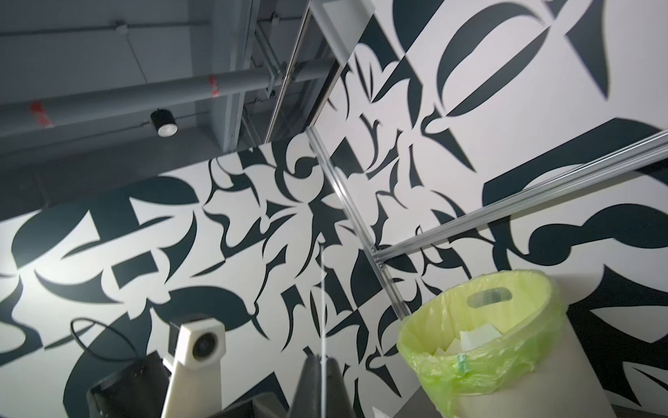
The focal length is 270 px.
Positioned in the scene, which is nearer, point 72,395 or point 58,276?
point 72,395

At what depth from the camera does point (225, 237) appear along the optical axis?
0.826m

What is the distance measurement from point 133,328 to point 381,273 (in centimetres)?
75.6

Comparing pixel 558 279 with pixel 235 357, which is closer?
pixel 558 279

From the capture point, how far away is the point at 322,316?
884 millimetres

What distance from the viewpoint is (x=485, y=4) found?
48.2 centimetres

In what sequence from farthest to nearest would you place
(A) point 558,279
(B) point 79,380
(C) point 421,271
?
(C) point 421,271
(B) point 79,380
(A) point 558,279

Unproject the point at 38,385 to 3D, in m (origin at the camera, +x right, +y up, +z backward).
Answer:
(-0.637, -0.355, -0.570)

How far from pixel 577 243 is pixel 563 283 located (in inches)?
3.56

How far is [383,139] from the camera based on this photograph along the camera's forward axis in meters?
0.783

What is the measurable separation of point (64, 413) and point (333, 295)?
2.270 ft

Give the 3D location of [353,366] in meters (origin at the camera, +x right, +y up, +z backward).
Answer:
(0.063, -0.482, -0.886)

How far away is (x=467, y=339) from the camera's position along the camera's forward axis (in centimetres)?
54.9

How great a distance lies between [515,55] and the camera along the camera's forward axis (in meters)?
0.477

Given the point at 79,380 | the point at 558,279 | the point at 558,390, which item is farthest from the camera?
the point at 79,380

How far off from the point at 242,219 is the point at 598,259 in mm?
851

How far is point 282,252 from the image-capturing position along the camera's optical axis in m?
0.887

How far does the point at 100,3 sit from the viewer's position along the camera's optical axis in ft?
6.193

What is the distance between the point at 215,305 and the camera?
76.6 cm

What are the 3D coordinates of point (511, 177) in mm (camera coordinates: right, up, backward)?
(356, 59, -553)

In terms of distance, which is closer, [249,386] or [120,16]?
[249,386]

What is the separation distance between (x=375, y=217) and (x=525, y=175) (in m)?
0.471

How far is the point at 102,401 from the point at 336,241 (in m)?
0.773
